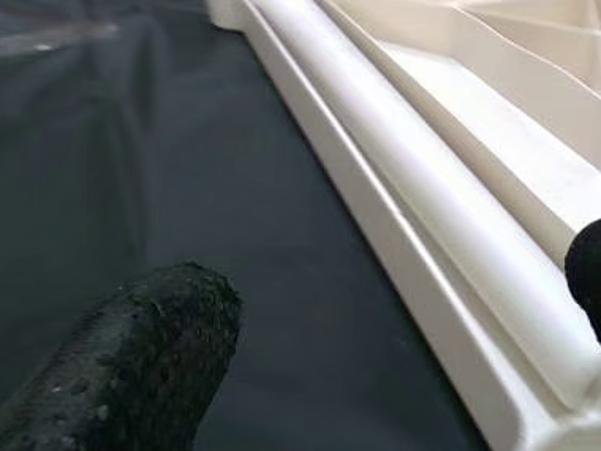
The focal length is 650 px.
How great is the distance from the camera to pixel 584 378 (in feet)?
0.560

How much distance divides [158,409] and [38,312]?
20.8 cm

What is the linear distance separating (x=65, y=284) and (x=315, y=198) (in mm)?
112

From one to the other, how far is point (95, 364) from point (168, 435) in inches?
0.51

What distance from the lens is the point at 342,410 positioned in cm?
20.6

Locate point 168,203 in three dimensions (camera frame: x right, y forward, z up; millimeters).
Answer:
(-62, 318, 11)

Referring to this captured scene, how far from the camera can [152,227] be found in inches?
11.92

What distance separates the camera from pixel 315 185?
12.39 inches

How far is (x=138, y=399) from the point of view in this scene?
0.071 m

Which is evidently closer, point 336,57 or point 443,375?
point 443,375

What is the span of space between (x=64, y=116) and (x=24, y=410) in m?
0.372

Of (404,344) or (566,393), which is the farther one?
(404,344)

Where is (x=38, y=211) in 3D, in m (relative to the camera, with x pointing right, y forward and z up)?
(-0.123, 0.325, 0.007)

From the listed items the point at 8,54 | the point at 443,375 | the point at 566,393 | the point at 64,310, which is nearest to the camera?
the point at 566,393

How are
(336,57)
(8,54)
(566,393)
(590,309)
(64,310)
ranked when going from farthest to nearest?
(8,54) → (336,57) → (64,310) → (566,393) → (590,309)

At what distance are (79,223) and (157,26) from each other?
0.275m

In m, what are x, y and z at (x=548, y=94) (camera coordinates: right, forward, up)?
(0.131, 0.331, 0.070)

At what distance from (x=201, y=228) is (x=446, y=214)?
115 mm

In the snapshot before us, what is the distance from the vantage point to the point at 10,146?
38.4 centimetres

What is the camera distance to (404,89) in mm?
326

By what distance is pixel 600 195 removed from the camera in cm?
27.4

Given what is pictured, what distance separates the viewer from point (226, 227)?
296 mm

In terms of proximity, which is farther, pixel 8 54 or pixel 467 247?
pixel 8 54
